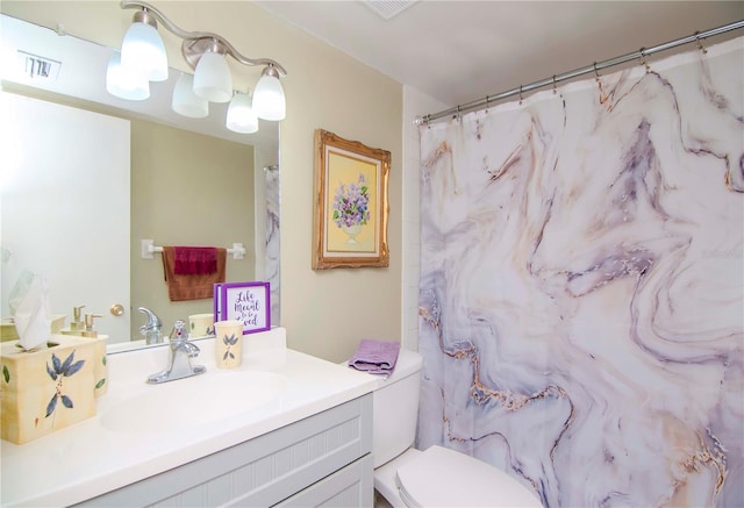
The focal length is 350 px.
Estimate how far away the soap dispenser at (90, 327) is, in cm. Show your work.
Endpoints: (93, 313), (88, 337)
Real size ≈ 6.9 cm
Size in pixels = √((93 − 88)² + (337 − 313)²) = 25 px
Depth = focal length × real size / size in pixels = 350 × 6.9 / 25 = 96.6 cm
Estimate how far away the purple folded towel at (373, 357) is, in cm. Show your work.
Endpoints: (348, 360), (397, 360)
Real size ≈ 20.2 cm
Size in pixels = 397 − 348 = 49 px
Depth = focal length × real size / size in pixels = 350 × 20.2 / 49 = 144.3 cm
